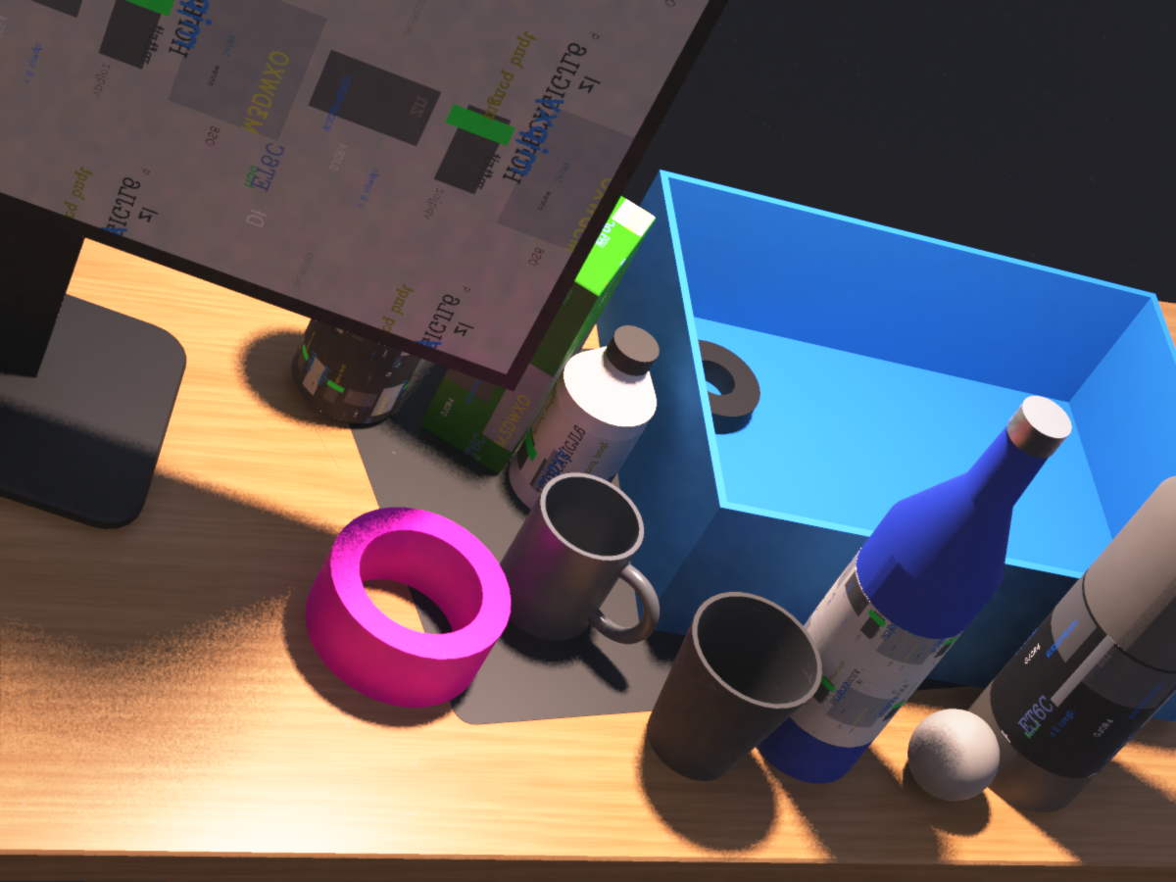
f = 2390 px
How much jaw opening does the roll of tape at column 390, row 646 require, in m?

Around 0.11m

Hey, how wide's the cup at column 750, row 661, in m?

Around 0.07m

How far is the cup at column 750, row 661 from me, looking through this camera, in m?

Around 1.44m

